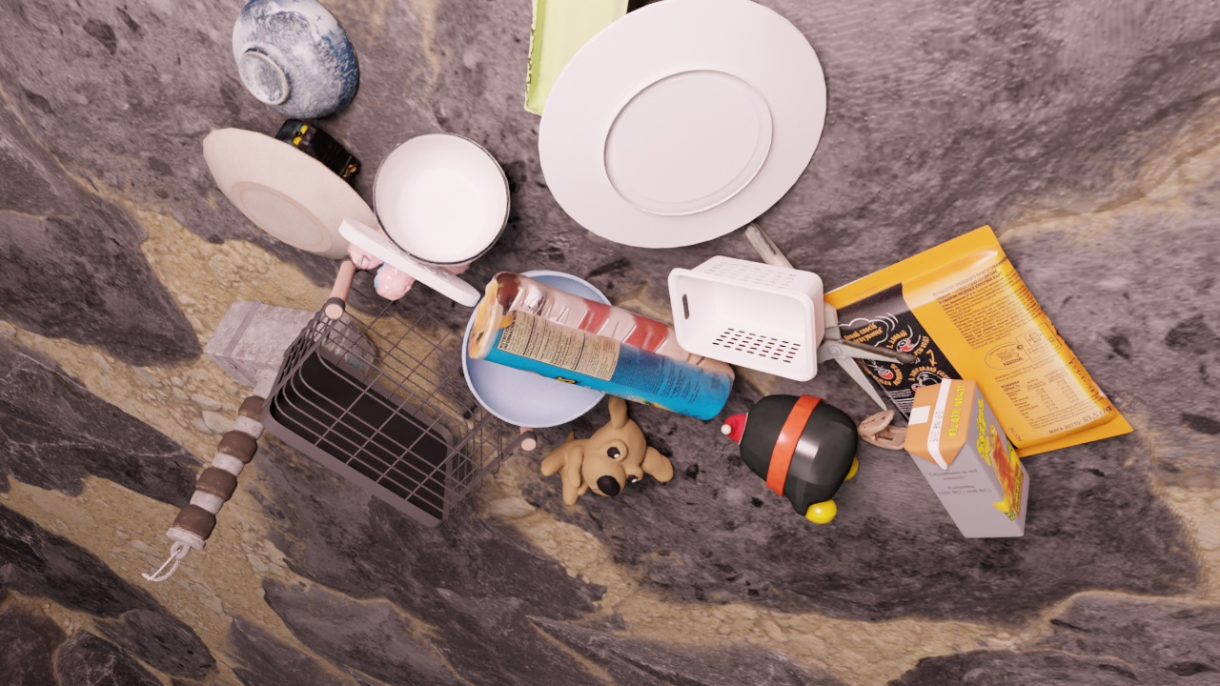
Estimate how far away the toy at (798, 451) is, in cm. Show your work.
Edge pixels: (725, 419), (836, 511)
Physical size across the view ≈ 13.3 cm
Size in the image = √((836 − 725)² + (511 − 419)²) = 144 px
Focal length ≈ 870 px
Distance = focal length × physical size ÷ size in the image = 870 × 13.3 ÷ 144 = 80.4 cm
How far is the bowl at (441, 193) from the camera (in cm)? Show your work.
Edge pixels: (373, 200), (510, 200)
Physical size across the view ≈ 12.0 cm
Size in the image = 510 − 373 = 137 px
Distance = focal length × physical size ÷ size in the image = 870 × 12.0 ÷ 137 = 76.2 cm
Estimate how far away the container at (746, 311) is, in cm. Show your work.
Edge pixels: (672, 318), (825, 318)
Physical size across the view ≈ 12.5 cm
Size in the image = 825 − 672 = 153 px
Distance = focal length × physical size ÷ size in the image = 870 × 12.5 ÷ 153 = 71.1 cm
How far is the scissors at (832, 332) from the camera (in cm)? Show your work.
Edge pixels: (745, 226), (910, 363)
Physical size across the view ≈ 18.0 cm
Size in the image = √((910 − 745)² + (363 − 226)²) = 214 px
Distance = focal length × physical size ÷ size in the image = 870 × 18.0 ÷ 214 = 73.2 cm
